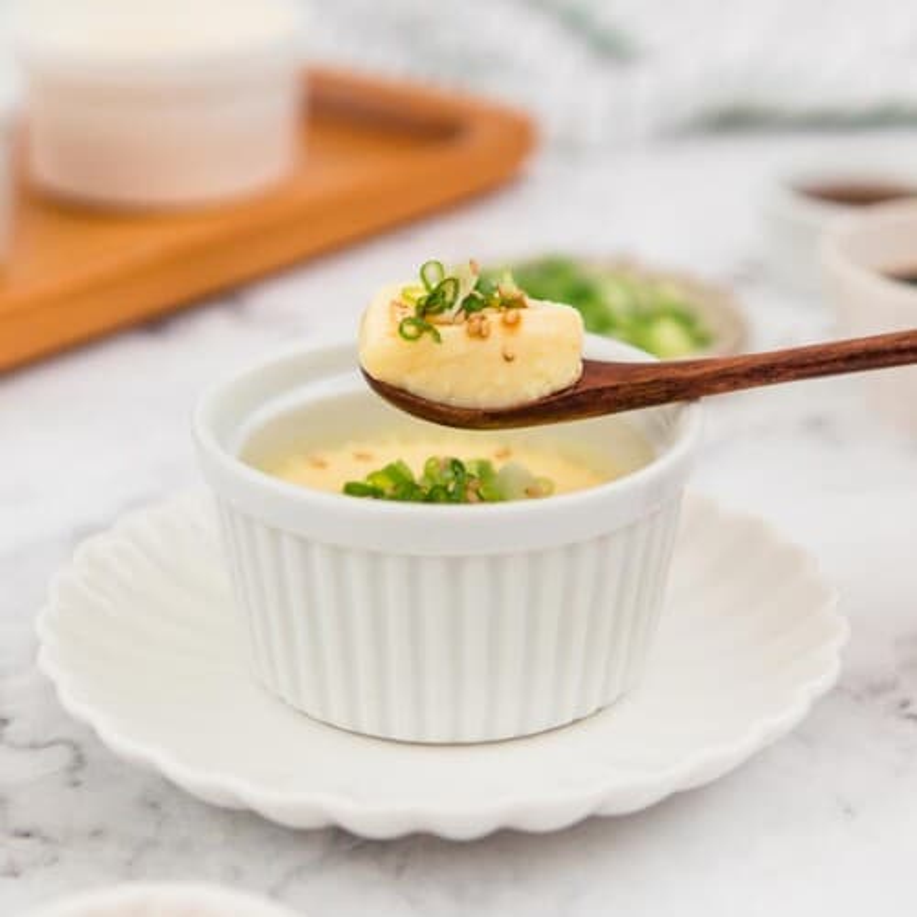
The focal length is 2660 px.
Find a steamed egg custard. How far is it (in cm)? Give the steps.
Position in the image: (453, 466)
Opposite edges: (255, 466), (651, 455)
Size in the image = √((651 - 255)² + (466 - 455)²) = 396 px
Real size ≈ 7.6 cm
Depth = focal length · real size / size in the image = 2660 · 7.6 / 396 = 51.1 cm
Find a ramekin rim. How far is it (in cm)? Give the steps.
Position in the image: (433, 512)
Opposite edges: (195, 439), (675, 472)
Size in the image = √((675 - 195)² + (472 - 439)²) = 481 px
Real size ≈ 8.5 cm
Depth = focal length · real size / size in the image = 2660 · 8.5 / 481 = 47.0 cm
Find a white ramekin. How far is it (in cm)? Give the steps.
Position in the image: (437, 571)
Opposite edges: (220, 519), (657, 618)
Size in the image = √((657 - 220)² + (618 - 519)²) = 448 px
Real size ≈ 8.0 cm
Depth = focal length · real size / size in the image = 2660 · 8.0 / 448 = 47.5 cm
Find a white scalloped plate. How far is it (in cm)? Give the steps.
Position in the image: (314, 776)
Opposite edges: (55, 683), (826, 688)
Size in the image = √((826 - 55)² + (688 - 683)²) = 771 px
Real size ≈ 14.0 cm
Depth = focal length · real size / size in the image = 2660 · 14.0 / 771 = 48.3 cm
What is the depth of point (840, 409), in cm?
67.3
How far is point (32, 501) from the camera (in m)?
0.616
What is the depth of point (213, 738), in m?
0.476
